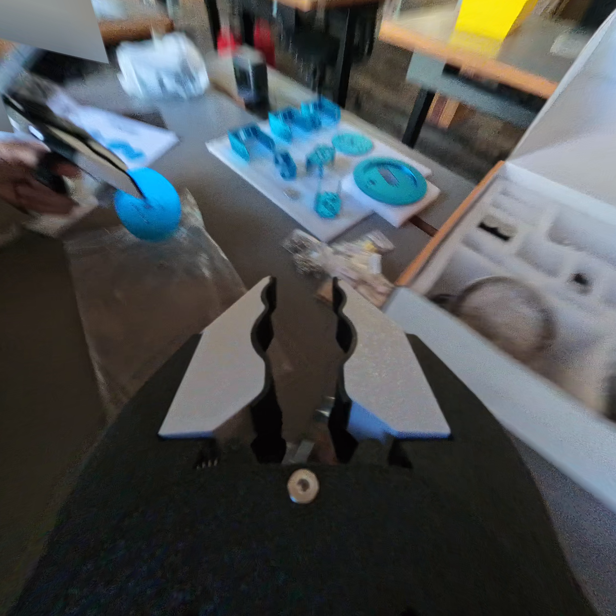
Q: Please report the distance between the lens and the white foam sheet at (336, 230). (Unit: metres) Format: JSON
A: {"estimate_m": 0.383}
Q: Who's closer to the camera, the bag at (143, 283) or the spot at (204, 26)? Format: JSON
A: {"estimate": "bag at (143, 283)"}
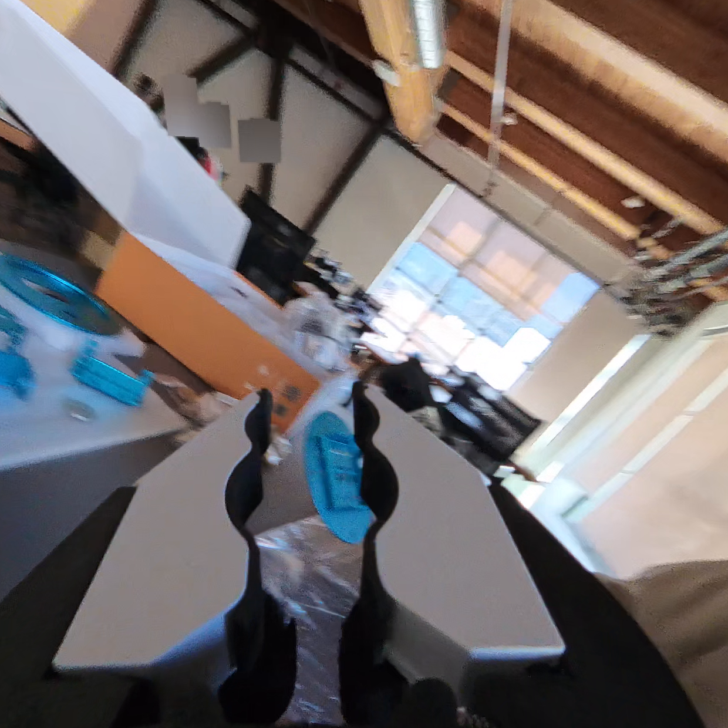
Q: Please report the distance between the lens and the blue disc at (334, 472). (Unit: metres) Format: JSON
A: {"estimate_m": 0.258}
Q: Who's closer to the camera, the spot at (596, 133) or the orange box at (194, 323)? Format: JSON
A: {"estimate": "orange box at (194, 323)"}
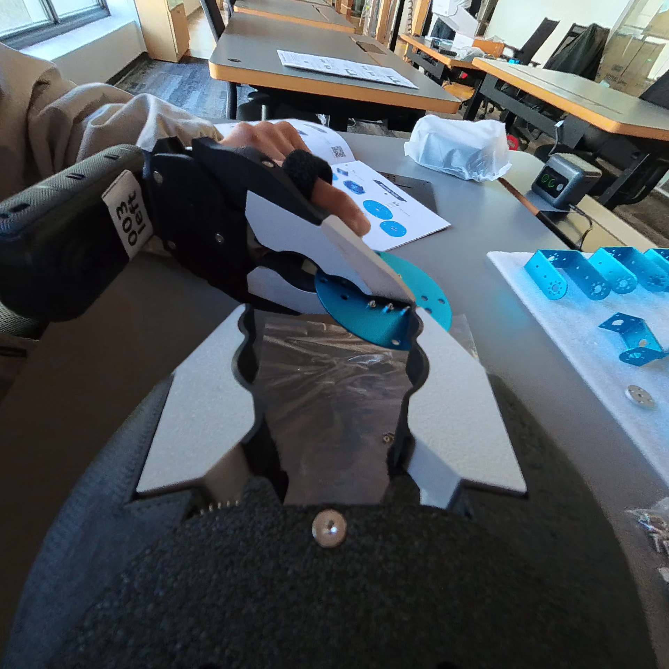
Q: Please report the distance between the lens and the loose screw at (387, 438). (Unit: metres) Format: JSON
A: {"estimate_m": 0.194}
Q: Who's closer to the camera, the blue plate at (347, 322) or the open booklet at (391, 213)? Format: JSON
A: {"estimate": "blue plate"}
